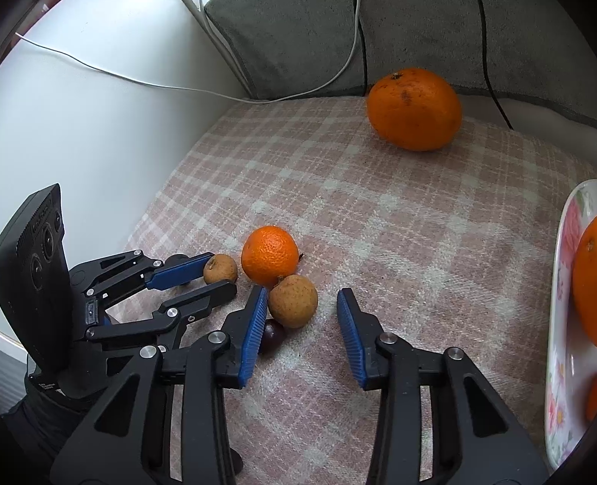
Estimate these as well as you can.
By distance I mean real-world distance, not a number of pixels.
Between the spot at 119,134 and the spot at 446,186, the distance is thirty-eight centimetres.
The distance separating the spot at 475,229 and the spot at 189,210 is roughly twenty-six centimetres.
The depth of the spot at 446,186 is thirteen centimetres.
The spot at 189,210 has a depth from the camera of twenty-four centimetres.
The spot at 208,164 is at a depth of twenty-seven centimetres.
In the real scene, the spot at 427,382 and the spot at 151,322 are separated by fourteen centimetres, point to point.
